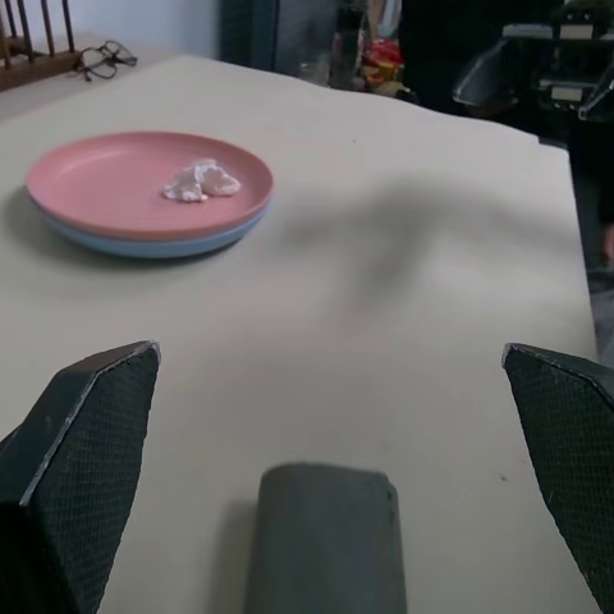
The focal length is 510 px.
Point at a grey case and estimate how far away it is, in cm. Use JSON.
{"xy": [325, 536], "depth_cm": 18.5}
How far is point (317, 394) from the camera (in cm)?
27.8
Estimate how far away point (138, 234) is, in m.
0.326
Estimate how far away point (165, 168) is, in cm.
45.7
